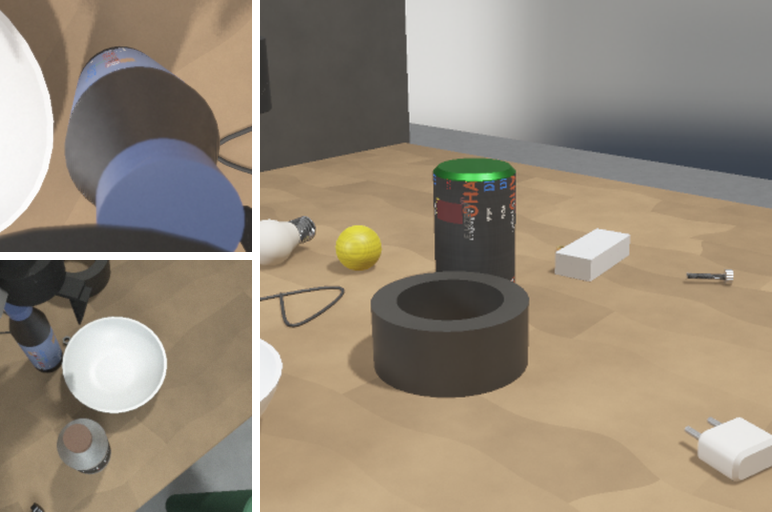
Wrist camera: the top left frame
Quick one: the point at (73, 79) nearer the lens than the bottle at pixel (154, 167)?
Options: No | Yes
No
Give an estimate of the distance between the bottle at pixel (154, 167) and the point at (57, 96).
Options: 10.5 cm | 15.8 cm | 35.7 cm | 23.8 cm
15.8 cm
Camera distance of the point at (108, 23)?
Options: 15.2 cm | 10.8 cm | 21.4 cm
21.4 cm
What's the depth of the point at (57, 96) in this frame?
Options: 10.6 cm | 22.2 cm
22.2 cm
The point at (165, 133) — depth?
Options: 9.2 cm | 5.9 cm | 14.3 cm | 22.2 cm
9.2 cm
